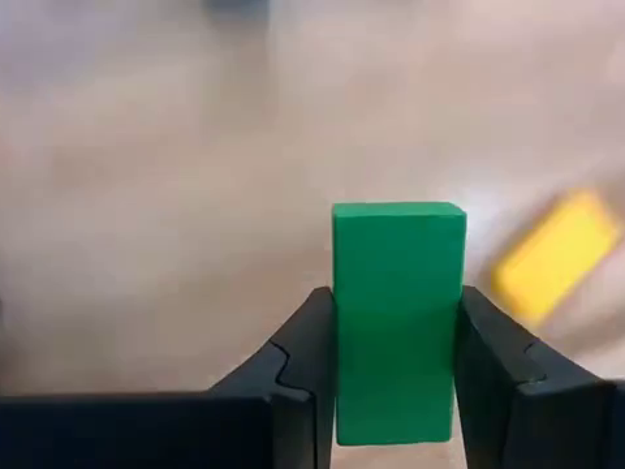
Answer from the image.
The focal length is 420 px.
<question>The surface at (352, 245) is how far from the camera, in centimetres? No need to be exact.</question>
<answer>9 centimetres.</answer>
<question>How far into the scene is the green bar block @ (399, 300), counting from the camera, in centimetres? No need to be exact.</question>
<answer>9 centimetres.</answer>
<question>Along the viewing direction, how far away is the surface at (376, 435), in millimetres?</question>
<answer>101 millimetres.</answer>
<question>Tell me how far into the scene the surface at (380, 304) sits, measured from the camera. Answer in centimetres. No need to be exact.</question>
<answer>9 centimetres.</answer>
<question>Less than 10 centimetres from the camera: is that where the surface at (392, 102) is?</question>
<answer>No.</answer>
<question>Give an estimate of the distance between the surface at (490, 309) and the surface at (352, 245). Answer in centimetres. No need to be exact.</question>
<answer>3 centimetres.</answer>
